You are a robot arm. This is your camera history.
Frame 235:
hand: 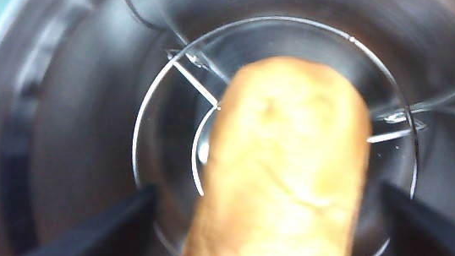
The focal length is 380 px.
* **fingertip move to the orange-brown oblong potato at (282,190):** 0.3 centimeters to the right, 1.4 centimeters up, 1.8 centimeters back
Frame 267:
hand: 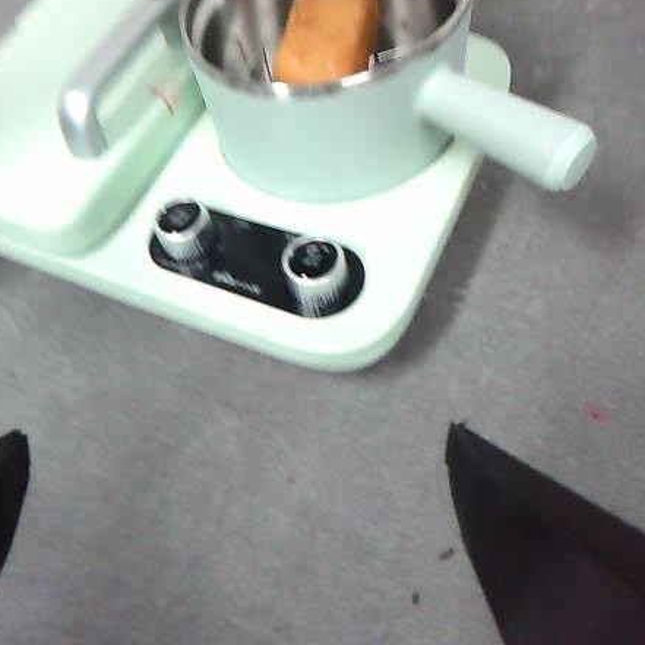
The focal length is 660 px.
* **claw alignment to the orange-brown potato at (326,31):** 4.7 centimeters to the right, 7.4 centimeters up
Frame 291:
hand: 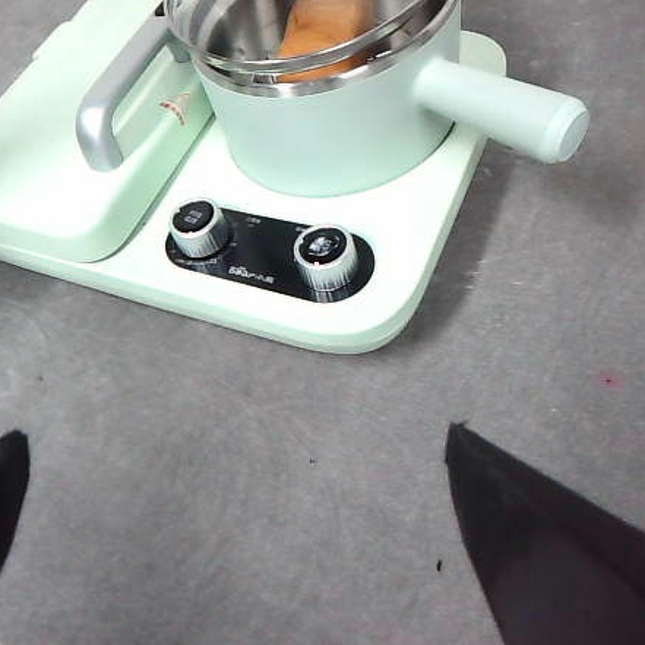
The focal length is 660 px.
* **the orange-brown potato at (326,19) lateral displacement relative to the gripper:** 5.1 centimeters to the right
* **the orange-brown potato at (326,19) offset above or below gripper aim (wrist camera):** 8.0 centimeters up
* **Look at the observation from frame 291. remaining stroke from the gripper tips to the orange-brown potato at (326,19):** 30.0 centimeters
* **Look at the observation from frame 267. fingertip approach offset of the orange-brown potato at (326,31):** 27.2 centimeters
